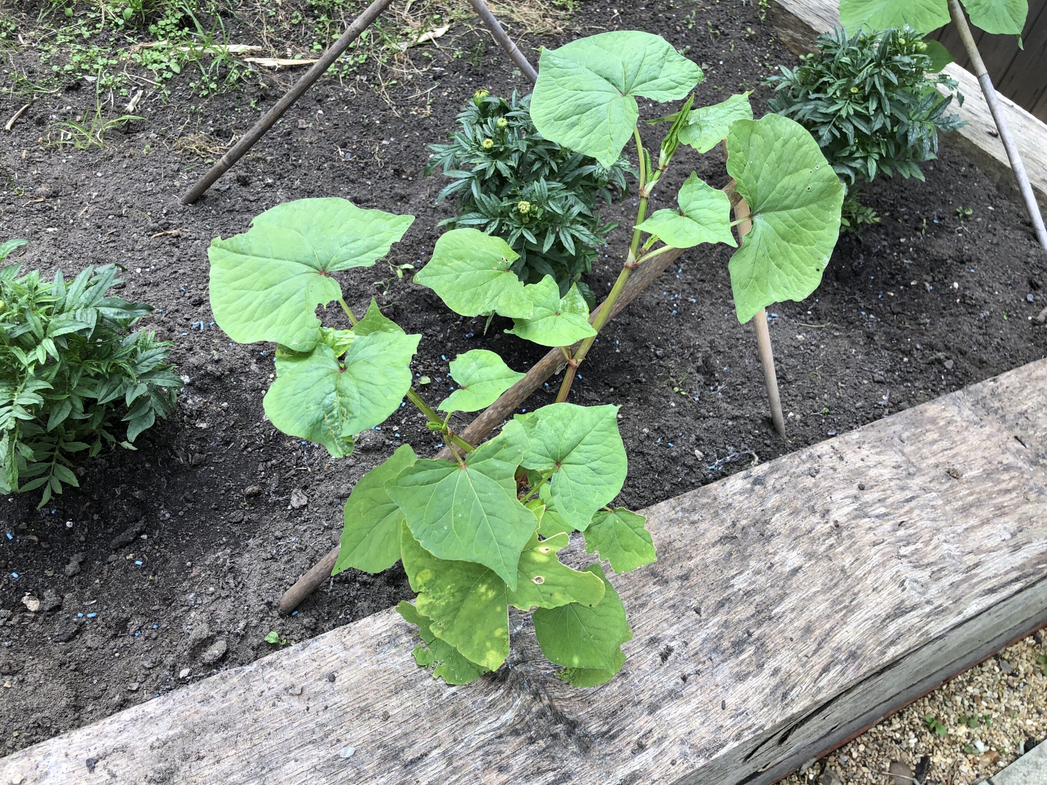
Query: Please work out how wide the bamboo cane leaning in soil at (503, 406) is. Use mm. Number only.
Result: 19
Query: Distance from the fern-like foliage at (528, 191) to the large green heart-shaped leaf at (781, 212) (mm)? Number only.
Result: 355
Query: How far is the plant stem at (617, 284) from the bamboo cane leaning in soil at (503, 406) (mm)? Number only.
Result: 169
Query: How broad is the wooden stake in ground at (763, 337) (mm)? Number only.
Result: 15
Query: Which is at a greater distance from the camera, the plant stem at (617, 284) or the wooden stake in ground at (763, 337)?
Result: wooden stake in ground
